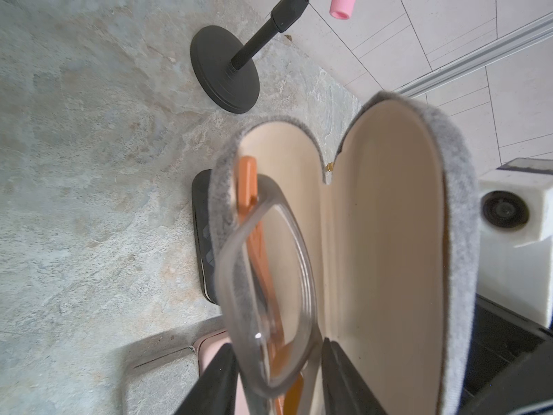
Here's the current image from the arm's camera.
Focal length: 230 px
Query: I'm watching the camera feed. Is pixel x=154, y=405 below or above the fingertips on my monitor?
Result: below
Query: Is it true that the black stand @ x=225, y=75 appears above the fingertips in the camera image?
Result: yes
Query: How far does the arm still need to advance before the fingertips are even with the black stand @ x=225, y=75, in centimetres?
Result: 32.2 cm
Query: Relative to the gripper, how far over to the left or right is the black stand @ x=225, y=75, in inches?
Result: left by 3.2 in
